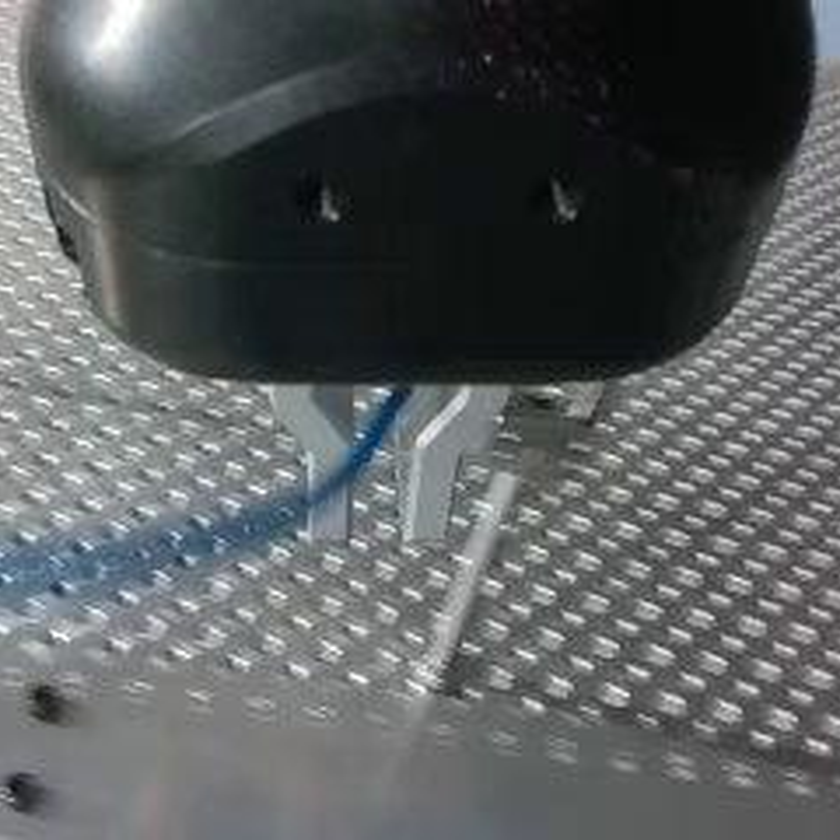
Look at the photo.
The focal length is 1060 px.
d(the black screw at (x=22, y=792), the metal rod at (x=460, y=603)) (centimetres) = 14.3
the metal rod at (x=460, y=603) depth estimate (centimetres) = 33.8
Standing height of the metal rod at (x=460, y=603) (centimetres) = 9.2
